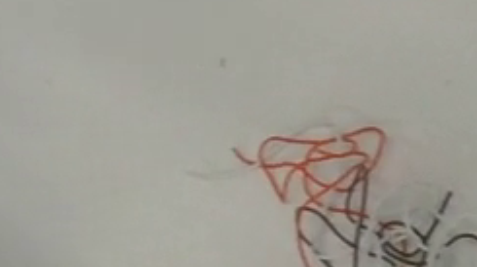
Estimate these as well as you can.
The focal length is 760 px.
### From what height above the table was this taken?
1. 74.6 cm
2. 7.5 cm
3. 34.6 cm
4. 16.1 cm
3

